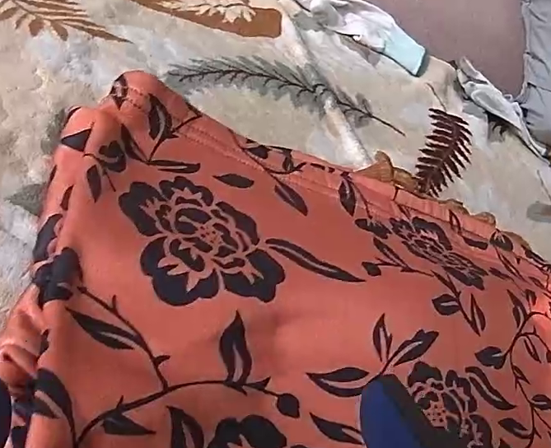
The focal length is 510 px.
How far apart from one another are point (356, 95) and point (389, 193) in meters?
0.154

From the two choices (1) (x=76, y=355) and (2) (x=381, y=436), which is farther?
(1) (x=76, y=355)

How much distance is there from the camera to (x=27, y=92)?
28.1cm

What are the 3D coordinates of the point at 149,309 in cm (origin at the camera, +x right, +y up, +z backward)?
(-5.0, -3.4, -19.5)

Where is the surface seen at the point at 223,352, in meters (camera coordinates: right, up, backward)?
(-0.020, -0.053, -0.202)

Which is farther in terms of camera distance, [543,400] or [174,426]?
[543,400]

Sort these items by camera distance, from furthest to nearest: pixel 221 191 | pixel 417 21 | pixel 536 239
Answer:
1. pixel 417 21
2. pixel 536 239
3. pixel 221 191

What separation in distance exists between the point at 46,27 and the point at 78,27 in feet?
0.085

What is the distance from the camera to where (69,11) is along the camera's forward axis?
35.7 cm

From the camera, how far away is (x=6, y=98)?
0.270m

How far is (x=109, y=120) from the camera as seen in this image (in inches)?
9.45

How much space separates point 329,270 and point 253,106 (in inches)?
6.78

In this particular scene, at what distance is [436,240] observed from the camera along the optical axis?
355mm

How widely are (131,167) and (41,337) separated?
10.2 centimetres

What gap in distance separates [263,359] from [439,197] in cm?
28.6

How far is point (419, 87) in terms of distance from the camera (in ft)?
1.849

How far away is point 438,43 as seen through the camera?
0.634 m

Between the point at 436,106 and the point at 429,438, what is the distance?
52.5 cm

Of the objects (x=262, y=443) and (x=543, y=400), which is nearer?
(x=262, y=443)

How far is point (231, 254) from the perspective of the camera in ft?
0.773

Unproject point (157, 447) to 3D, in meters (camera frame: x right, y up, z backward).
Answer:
(-0.039, -0.078, -0.160)

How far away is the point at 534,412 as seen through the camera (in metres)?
0.275

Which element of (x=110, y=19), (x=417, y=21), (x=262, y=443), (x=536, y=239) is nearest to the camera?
(x=262, y=443)
